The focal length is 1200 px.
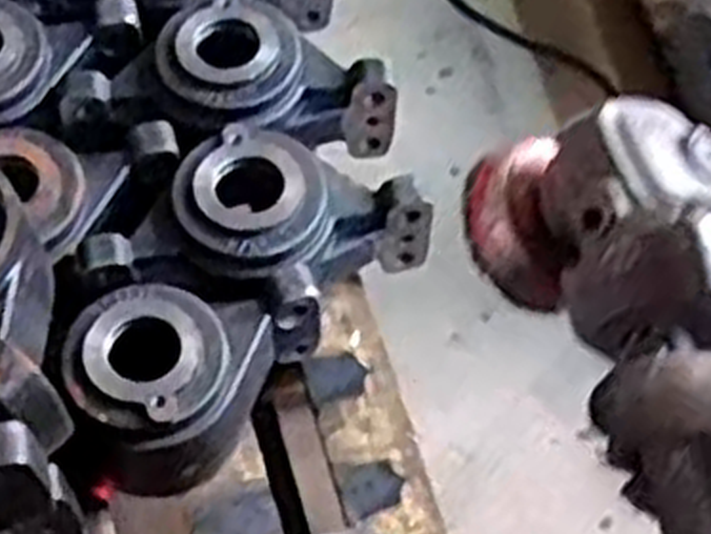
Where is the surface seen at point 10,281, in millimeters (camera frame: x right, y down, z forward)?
(-183, 7, 630)

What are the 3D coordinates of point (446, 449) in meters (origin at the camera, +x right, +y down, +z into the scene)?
(0.067, 0.133, 0.872)

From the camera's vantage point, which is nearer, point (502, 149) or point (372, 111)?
point (372, 111)

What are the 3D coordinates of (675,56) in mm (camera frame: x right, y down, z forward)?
(272, -178, 1066)

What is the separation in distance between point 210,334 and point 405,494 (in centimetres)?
16.4

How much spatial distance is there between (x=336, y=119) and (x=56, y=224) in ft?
0.694

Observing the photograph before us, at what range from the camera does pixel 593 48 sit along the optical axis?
1088 mm

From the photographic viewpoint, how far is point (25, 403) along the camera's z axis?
0.593m

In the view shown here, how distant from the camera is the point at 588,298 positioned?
414mm

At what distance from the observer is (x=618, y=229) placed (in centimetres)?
40.7

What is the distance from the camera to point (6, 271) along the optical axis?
63.3 centimetres

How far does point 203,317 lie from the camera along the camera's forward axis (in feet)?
2.360

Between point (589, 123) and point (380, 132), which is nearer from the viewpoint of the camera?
point (589, 123)

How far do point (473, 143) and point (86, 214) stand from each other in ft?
1.229

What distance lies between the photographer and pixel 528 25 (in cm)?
110.2

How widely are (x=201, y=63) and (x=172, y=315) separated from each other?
187 millimetres

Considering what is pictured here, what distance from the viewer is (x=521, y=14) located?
110.6cm

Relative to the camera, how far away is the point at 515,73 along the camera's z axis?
1046mm

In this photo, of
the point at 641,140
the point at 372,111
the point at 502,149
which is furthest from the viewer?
the point at 502,149

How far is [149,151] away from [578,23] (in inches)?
18.45

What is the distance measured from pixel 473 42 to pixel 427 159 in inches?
4.51

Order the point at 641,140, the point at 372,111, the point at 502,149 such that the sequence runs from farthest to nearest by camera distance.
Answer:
the point at 502,149, the point at 372,111, the point at 641,140
